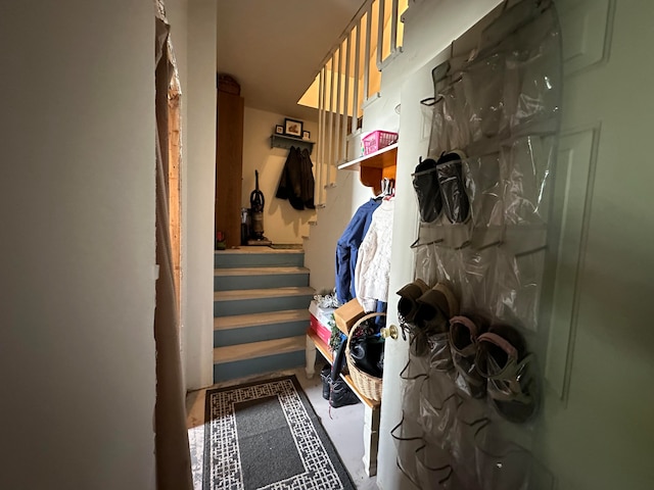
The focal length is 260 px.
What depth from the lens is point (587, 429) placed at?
487 mm

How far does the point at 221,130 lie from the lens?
117 inches

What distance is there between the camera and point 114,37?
46 cm

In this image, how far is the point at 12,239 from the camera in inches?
10.5

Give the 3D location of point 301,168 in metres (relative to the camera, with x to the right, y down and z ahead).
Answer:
(-0.37, -1.13, 3.89)

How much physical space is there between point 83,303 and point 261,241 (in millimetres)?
3334

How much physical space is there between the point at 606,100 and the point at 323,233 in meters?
2.17

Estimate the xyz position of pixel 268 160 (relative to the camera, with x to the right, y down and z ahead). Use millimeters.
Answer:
(-861, -1236, 3842)

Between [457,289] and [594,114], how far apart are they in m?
0.48

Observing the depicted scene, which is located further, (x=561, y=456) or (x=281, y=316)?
(x=281, y=316)

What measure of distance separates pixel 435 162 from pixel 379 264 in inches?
28.3

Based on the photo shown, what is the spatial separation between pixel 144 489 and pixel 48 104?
2.80 feet

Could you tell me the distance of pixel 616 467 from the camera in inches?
17.5

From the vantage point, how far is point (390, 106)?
155cm

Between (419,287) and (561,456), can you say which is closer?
(561,456)

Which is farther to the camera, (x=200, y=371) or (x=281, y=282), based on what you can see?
(x=281, y=282)

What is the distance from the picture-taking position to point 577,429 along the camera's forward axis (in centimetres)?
50

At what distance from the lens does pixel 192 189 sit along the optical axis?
1890mm

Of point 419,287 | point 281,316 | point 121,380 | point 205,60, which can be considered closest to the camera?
point 121,380

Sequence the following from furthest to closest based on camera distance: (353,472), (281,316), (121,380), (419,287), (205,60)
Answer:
(281,316), (205,60), (353,472), (419,287), (121,380)

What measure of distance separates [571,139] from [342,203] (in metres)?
1.77

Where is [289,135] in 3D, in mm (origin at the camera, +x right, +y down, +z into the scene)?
(-540, -1591, 3797)

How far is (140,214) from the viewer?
594mm
